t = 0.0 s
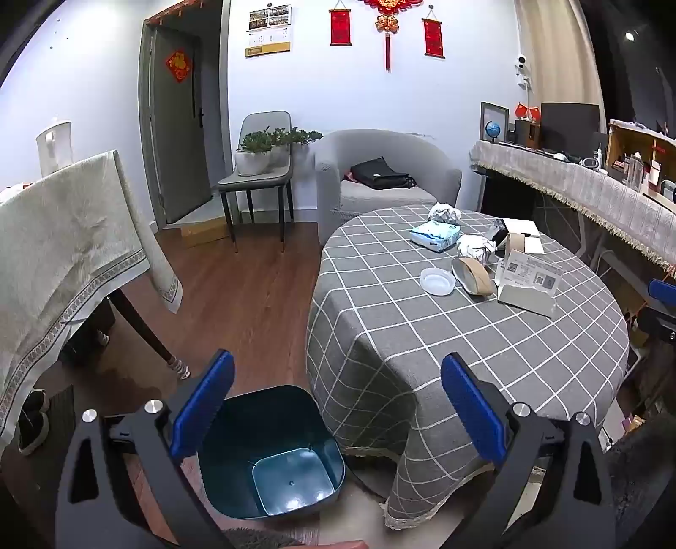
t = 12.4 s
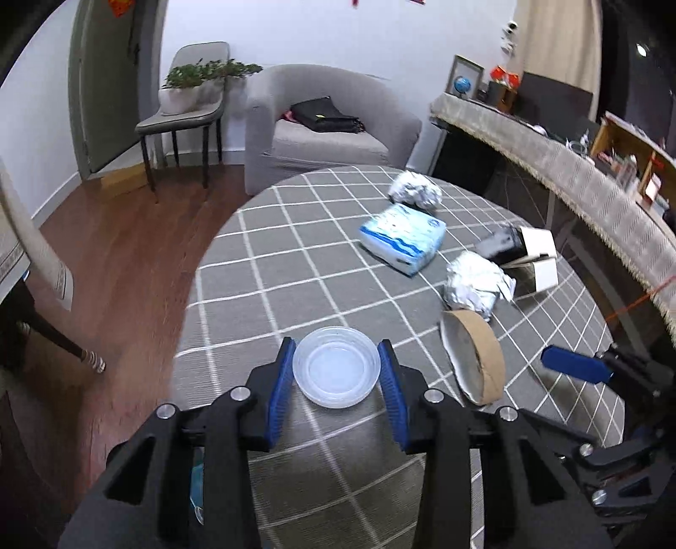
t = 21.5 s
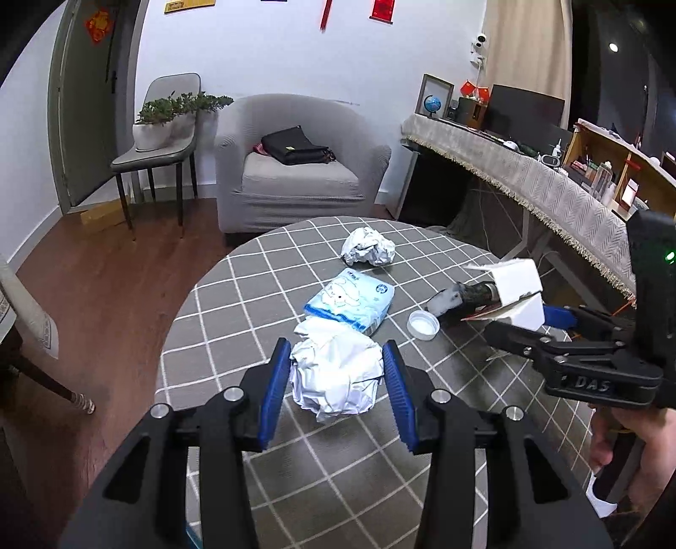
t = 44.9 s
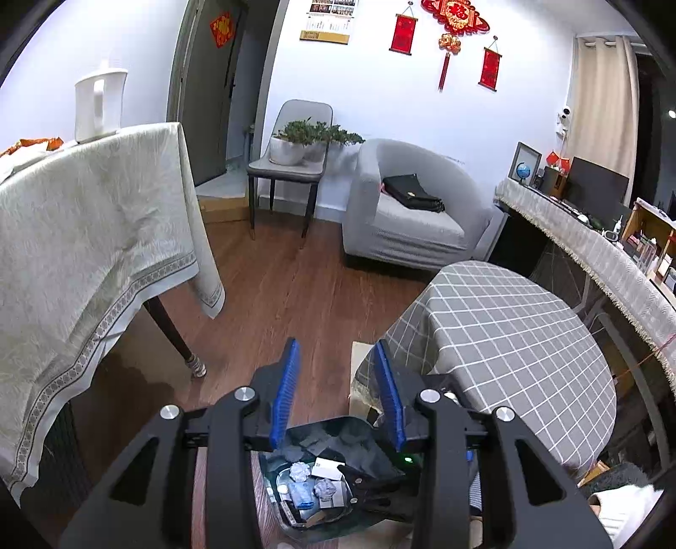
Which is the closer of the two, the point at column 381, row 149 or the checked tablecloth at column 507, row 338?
the checked tablecloth at column 507, row 338
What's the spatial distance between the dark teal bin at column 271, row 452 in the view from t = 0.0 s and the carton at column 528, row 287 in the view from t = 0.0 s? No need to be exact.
0.6 m
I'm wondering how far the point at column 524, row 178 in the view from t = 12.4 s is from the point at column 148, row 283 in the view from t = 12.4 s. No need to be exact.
1.9 m
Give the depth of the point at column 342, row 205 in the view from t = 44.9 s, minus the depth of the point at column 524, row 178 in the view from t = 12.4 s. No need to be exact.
0.6 m
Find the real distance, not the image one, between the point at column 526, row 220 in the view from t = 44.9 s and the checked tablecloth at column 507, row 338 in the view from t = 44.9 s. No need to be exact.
1.5 m
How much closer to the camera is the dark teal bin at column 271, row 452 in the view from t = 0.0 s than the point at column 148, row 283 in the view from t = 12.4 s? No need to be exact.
0.2 m
